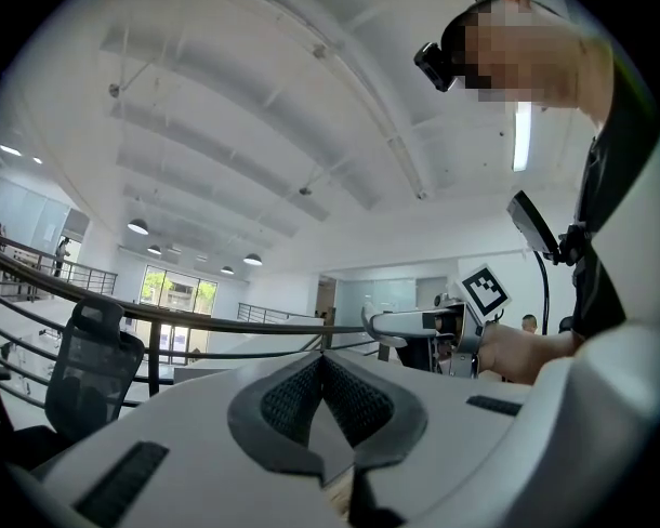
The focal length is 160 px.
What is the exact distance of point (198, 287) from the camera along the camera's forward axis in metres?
5.825

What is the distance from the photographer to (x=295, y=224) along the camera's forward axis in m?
5.104

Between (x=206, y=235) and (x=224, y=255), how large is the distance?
4.264 feet

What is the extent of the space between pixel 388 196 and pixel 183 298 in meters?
8.168

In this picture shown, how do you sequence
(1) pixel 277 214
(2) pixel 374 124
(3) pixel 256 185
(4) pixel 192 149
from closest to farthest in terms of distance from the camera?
(2) pixel 374 124, (4) pixel 192 149, (3) pixel 256 185, (1) pixel 277 214

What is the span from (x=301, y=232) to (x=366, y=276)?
2599 millimetres

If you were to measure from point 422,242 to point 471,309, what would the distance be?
10.633ft

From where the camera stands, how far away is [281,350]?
2.767 meters

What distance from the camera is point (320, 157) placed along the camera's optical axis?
2.597m

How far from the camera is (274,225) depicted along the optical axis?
4.892 meters

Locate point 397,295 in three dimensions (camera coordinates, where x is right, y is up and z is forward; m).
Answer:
(2.105, -0.983, 4.840)

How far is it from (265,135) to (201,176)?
2.189 metres

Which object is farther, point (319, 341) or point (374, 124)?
point (319, 341)

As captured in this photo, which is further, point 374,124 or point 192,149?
point 192,149

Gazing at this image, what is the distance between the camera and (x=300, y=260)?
4.959m

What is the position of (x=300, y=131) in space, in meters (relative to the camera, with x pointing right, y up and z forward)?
(-0.458, 2.138, 2.207)

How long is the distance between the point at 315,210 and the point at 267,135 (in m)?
2.232

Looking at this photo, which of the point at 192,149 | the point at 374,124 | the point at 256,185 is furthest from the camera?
the point at 256,185

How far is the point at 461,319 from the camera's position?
162 millimetres

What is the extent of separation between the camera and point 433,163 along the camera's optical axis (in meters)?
2.294

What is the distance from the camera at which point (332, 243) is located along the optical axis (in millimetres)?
4326

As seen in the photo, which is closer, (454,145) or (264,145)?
(454,145)

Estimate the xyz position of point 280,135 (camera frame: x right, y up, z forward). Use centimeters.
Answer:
(-73.4, 197.8, 209.3)
